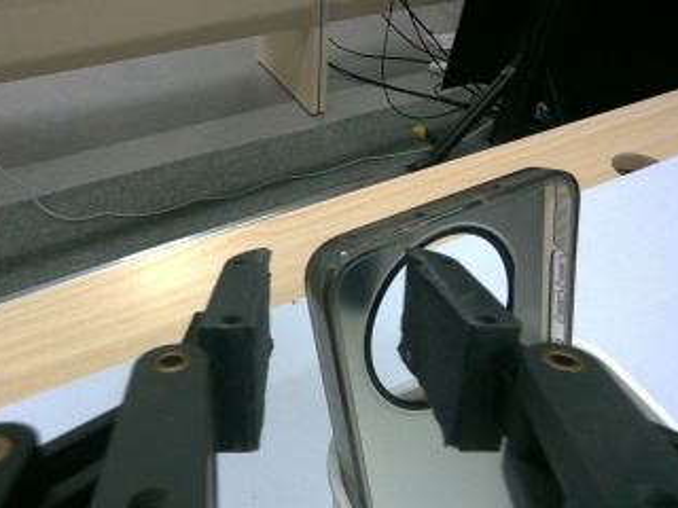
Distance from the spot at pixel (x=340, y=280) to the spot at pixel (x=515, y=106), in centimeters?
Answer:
Roughly 149.6 cm.
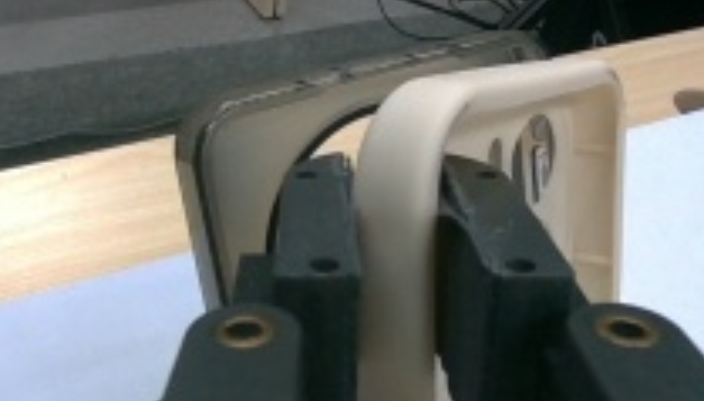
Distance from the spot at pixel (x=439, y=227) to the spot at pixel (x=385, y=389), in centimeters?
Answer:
Roughly 2.3 cm.
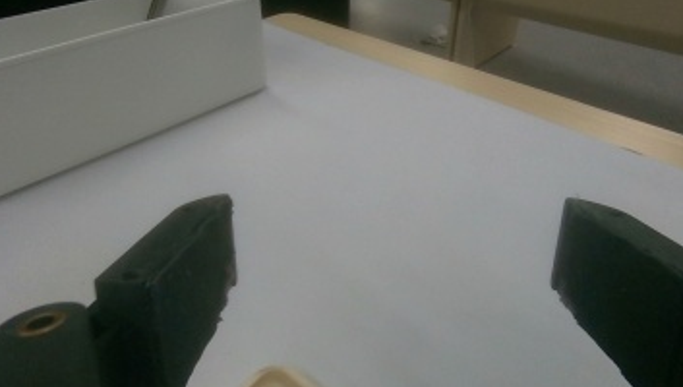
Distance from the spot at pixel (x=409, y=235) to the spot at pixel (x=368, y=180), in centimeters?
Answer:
Roughly 6.2 cm.
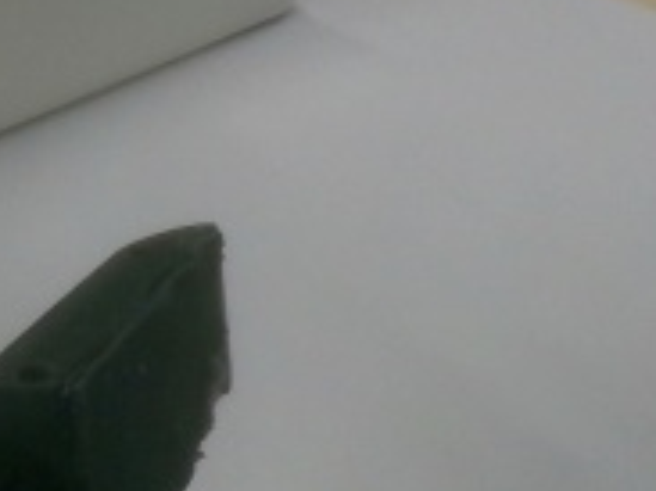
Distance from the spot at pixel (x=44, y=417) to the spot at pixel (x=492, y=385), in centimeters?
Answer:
Roughly 18.6 cm.
